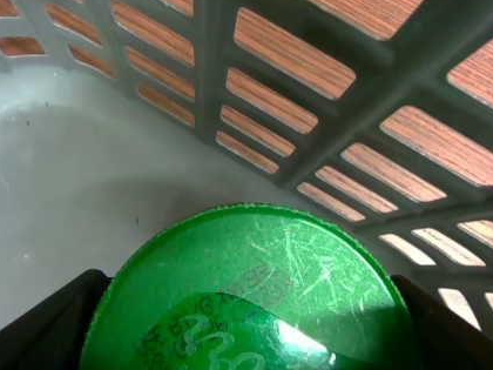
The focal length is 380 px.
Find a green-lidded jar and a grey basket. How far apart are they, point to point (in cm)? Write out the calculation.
Green-lidded jar: pixel (250, 291), depth ≈ 6.8 cm
Grey basket: pixel (34, 172), depth ≈ 15.8 cm
Offset across the image ≈ 9.0 cm
Depth offset = 15.8 − 6.8 = 9.0 cm
Total distance = √(offset across the image² + depth offset²) = √(9.0² + 9.0²) = 12.7 cm
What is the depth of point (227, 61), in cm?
9.0
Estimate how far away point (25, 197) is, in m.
0.16
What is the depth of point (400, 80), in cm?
6.3
